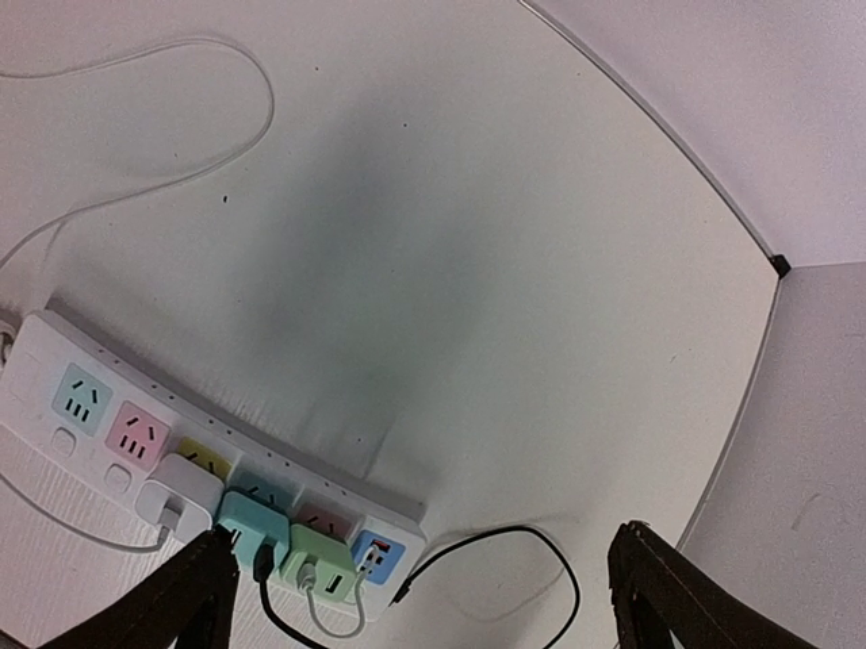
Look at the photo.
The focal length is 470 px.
Which half of the photo could be discarded by mistake without losing the teal adapter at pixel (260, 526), left or right?
A) left B) right
Answer: B) right
In a 180-degree rotated copy of this photo, is the gripper to the left of the teal adapter?
A) yes B) no
Answer: A) yes
